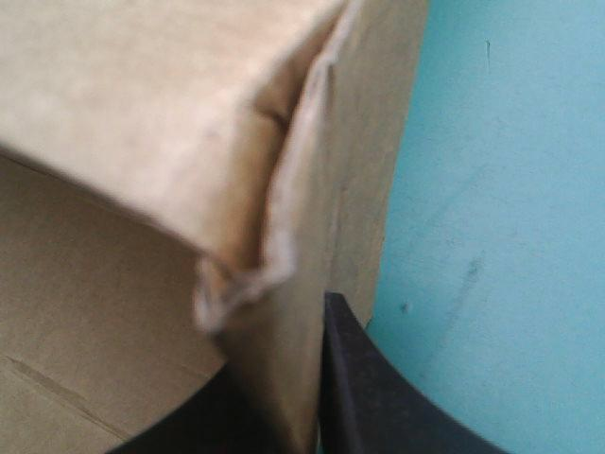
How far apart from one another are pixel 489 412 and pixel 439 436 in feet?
0.483

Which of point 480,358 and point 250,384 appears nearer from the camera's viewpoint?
point 250,384

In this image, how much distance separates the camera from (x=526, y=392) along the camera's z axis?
18.9cm

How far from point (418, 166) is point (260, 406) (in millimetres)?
186

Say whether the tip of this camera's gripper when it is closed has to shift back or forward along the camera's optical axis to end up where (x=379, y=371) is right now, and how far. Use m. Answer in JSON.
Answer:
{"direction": "back", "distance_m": 0.039}

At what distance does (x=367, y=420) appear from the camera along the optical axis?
67 mm

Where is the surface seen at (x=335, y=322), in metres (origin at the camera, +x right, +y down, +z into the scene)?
(0.007, 0.025, 0.101)

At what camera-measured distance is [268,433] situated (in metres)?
0.064

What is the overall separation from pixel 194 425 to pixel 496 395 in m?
0.163

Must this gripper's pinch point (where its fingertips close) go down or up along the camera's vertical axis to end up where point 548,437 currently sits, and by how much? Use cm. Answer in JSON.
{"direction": "down", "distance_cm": 5.7}

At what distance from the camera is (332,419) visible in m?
0.082

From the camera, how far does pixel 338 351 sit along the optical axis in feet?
0.293

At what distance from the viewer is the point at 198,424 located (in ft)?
0.215

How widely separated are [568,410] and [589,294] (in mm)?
47

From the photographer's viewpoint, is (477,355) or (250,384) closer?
(250,384)

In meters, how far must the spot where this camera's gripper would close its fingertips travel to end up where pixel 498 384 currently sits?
0.113

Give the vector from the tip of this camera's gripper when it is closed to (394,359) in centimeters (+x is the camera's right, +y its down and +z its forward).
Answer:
(3.9, 3.5, 8.2)

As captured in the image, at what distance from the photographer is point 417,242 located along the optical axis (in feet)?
0.730

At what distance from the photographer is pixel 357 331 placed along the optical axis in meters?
0.097

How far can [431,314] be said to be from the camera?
0.683 ft

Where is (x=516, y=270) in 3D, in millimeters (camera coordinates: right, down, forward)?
(95, 29, 207)

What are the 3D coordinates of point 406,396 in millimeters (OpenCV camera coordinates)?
(17, 31, 75)

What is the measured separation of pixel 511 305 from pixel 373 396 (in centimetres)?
15.1

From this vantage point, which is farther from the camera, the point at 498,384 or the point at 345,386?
the point at 498,384
